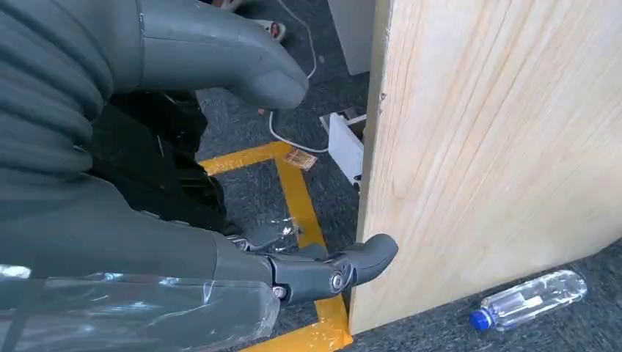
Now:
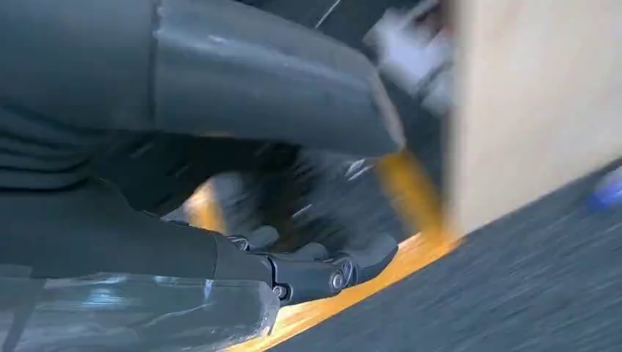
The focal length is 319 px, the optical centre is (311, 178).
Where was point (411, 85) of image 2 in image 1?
[343, 178]
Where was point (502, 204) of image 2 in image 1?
[392, 314]
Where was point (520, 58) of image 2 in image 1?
[407, 222]
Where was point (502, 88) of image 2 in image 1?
[393, 238]
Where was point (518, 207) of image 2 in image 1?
[407, 316]
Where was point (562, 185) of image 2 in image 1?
[444, 303]
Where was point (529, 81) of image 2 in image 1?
[415, 237]
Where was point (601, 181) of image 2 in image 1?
[473, 306]
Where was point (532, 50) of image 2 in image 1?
[417, 219]
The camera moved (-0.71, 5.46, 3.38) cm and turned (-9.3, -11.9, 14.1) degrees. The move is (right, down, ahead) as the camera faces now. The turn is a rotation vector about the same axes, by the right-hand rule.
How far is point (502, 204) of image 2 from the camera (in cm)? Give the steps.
In image 1: (392, 314)
Lens distortion: small
With the camera's turn undone = (392, 314) rotated by (9.3, 11.9, -14.1) degrees = (487, 233)
Shift in y = 233 - 204 = 29 px
Pixels from centre = 233 - 178 = 55 px
Depth = (focal length * move down - pixels from centre * move ahead) / shift = (319 * 5.46 - 55 * 3.38) / 29 = (1741.74 - 185.9) / 29 = 1555.84 / 29 = 53.6 cm
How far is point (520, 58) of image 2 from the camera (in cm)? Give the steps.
In image 1: (407, 222)
Lens distortion: small
With the camera's turn undone = (407, 222) rotated by (9.3, 11.9, -14.1) degrees = (487, 136)
Shift in y = 136 - 58 = 78 px
Pixels from centre = 136 - 178 = -42 px
Depth = (focal length * move down - pixels from centre * move ahead) / shift = (319 * 5.46 - (-42) * 3.38) / 78 = (1741.74 - (-141.96)) / 78 = 1883.7 / 78 = 24.2 cm
